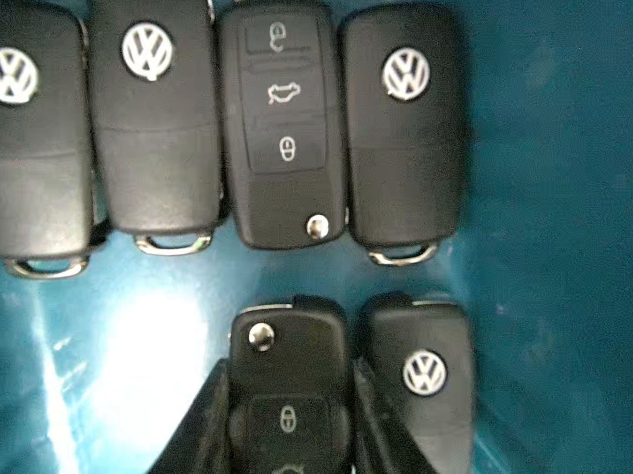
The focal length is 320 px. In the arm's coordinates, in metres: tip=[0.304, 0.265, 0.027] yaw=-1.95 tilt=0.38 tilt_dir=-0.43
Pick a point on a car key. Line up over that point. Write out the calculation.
Car key: at (287, 350)
Going straight down, the gripper lands at: (304, 374)
Gap right in the picture ≈ -0.004 m
Gap up in the picture ≈ 0.017 m
Picture right, in the arm's axes = (cos(yaw), sin(yaw)) = (cos(-1.95), sin(-1.95)) = (-0.370, -0.929)
Picture up, in the arm's axes = (-sin(yaw), cos(yaw)) = (0.929, -0.370)
Move = gap right × picture right + gap up × picture up = -0.004 × (-0.370, -0.929) + 0.017 × (0.929, -0.370) = (0.017, -0.003) m
New position = tip + move = (0.304, 0.265) + (0.017, -0.003) = (0.321, 0.262) m
Length of the move = √(0.017² + (-0.003)²) = 0.017 m
Lined up to begin with (within 0.02 m)? 0.017 < 0.02, so yes
